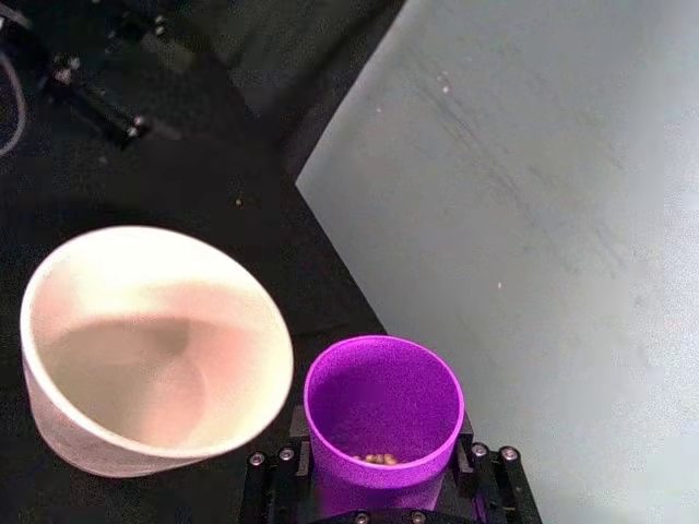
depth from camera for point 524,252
Roughly 67.5 cm from the viewpoint.

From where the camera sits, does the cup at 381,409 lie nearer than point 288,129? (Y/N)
Y.

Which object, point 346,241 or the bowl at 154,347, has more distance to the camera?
Point 346,241 is farther.

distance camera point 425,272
Estimated at 78.9 cm.

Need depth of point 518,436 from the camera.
The camera is 68.5 cm from point 518,436.

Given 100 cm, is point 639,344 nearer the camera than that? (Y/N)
Y.

